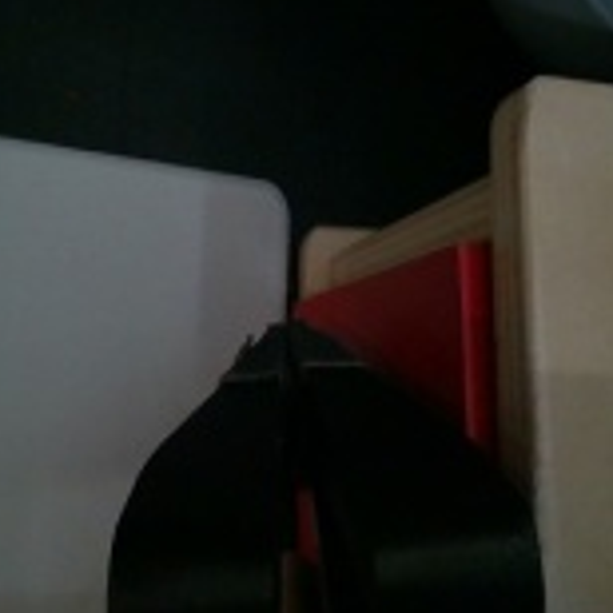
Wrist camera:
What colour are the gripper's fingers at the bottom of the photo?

Black.

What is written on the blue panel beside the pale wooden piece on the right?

The panel beside the pale wooden piece is red rather than blue, and no writing is visible on it.

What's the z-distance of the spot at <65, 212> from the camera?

Approx. 7.4 inches

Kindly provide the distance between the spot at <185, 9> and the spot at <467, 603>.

Approx. 7.0 inches

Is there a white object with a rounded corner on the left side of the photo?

Yes, there is.

